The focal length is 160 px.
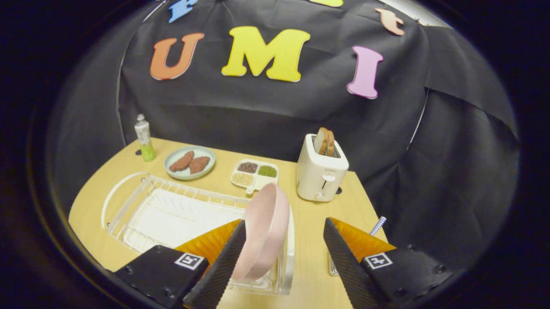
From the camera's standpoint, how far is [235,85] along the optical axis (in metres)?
0.607

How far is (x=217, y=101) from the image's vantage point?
64.3 cm

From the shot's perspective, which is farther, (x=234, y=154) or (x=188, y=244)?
(x=234, y=154)

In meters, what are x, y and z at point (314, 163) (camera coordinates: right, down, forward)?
(0.108, 0.029, 0.423)

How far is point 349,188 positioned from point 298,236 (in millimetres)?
351

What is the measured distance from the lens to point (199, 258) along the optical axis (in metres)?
0.064

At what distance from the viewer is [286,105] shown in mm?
648

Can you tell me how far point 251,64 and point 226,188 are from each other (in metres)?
0.560

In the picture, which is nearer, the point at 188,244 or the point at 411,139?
the point at 188,244

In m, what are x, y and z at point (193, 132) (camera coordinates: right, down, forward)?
(-0.413, -0.128, 0.719)

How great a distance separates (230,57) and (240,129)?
1.275 ft

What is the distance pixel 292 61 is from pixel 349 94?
29.9cm

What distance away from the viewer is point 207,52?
1.676 feet

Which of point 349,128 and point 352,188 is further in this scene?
point 349,128

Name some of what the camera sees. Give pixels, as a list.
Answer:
- wooden desk (311, 285)
- round pink plate (264, 233)
- clear wire dish rack (173, 216)

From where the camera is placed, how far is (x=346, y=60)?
1.701 feet

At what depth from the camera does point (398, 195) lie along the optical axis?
0.649 m

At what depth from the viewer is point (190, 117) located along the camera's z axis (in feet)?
2.220
